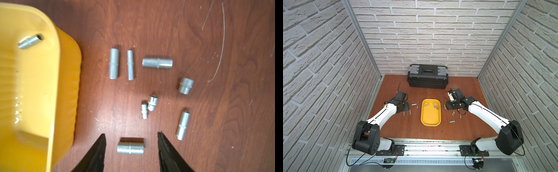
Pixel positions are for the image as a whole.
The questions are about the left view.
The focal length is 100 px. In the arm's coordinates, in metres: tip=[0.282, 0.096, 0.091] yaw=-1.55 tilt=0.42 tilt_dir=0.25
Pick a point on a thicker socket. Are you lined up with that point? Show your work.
Thicker socket: pixel (130, 147)
Going straight down, the gripper lands at: (139, 111)
Error right in the image ≈ -0.014 m
Error up in the image ≈ -0.058 m
Image right, in the arm's axes = (cos(yaw), sin(yaw)) = (cos(-1.55), sin(-1.55)) = (0.021, -1.000)
Image up, in the arm's axes = (-sin(yaw), cos(yaw)) = (1.000, 0.021)
Move = error right * image right + error up * image up = -0.014 * (0.021, -1.000) + (-0.058) * (1.000, 0.021) = (-0.058, 0.013) m
Goal = tip + move = (0.282, 0.096) + (-0.058, 0.013) = (0.224, 0.109) m
Length of the move = sqrt((-0.058)^2 + 0.013^2) = 0.059 m
Lined up (within 0.02 m)? 0.059 >= 0.02, so no
